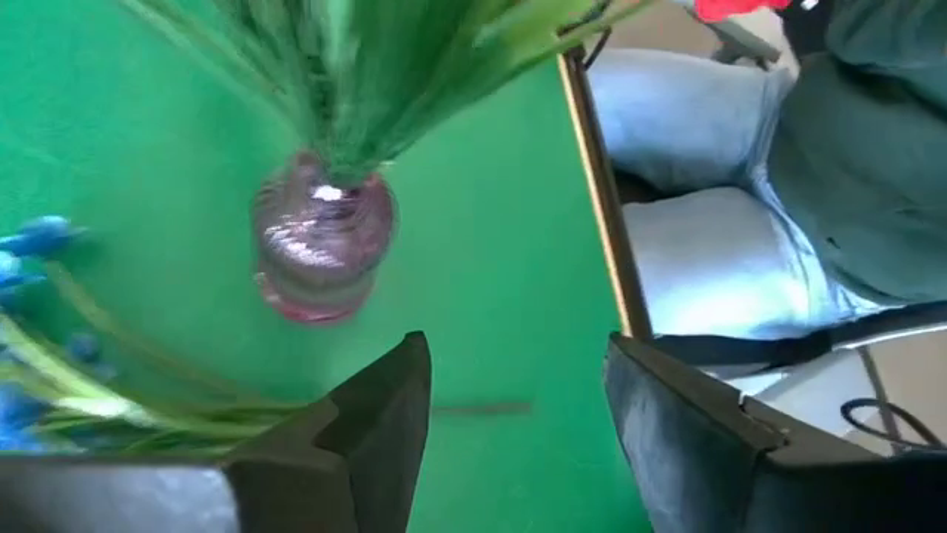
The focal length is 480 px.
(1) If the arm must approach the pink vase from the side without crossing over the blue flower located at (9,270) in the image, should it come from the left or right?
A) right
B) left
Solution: A) right
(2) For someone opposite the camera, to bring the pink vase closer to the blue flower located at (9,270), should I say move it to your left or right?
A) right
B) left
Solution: A) right
